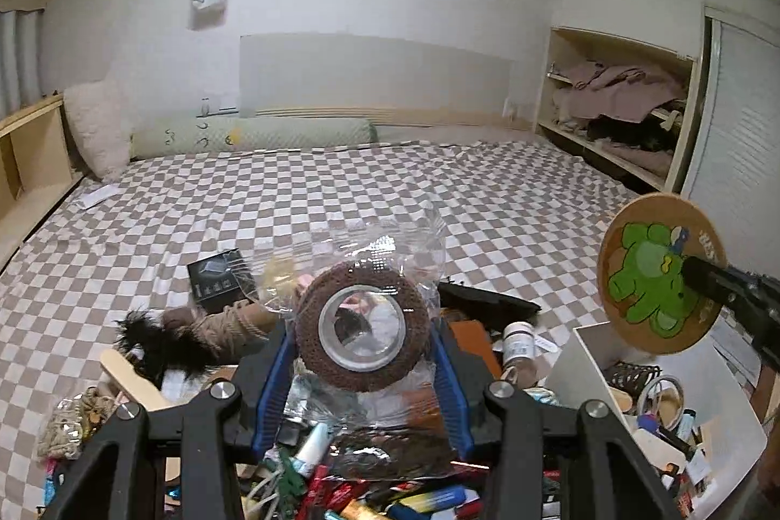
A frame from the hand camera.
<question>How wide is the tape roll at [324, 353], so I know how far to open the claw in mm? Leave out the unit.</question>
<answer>44</answer>
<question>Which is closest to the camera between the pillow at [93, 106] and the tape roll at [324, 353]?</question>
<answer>tape roll</answer>
